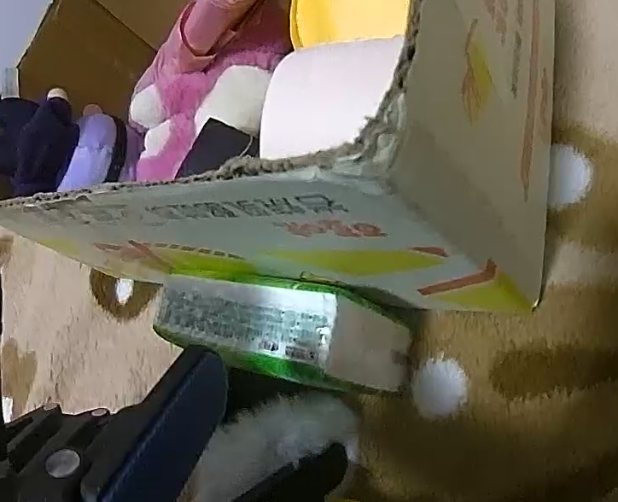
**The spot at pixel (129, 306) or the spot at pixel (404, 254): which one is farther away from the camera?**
spot at pixel (129, 306)

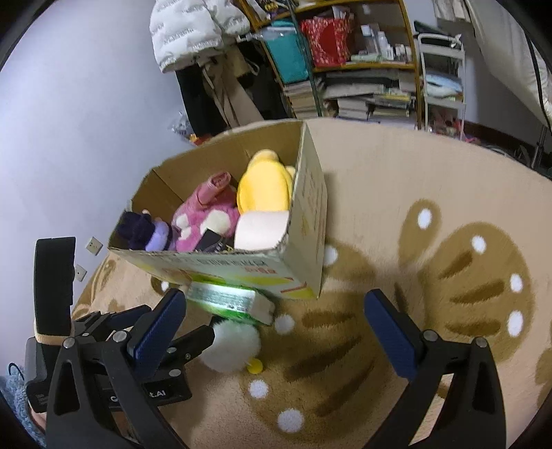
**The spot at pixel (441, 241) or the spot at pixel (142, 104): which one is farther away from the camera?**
spot at pixel (142, 104)

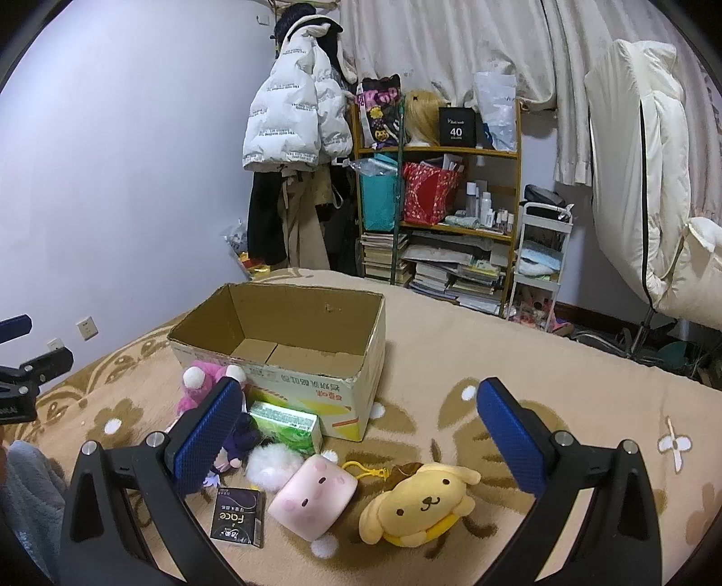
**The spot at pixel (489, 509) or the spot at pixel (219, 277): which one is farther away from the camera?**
spot at pixel (219, 277)

